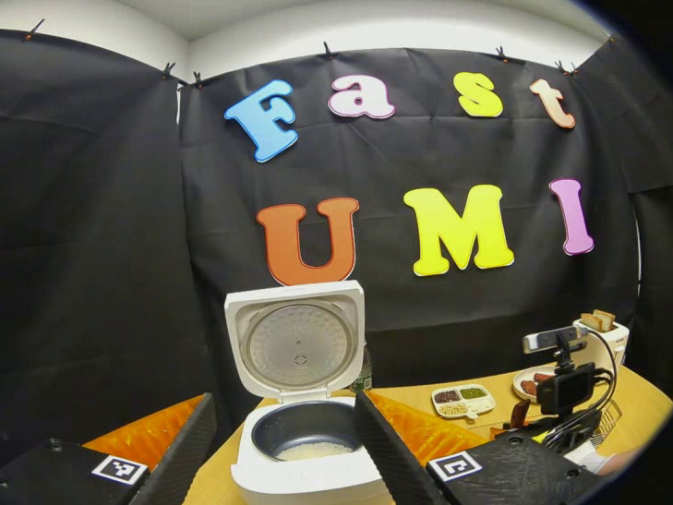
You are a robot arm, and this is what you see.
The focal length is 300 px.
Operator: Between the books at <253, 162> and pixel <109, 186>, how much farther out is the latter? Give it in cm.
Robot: Not in view
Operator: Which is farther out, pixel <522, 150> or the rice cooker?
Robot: pixel <522, 150>
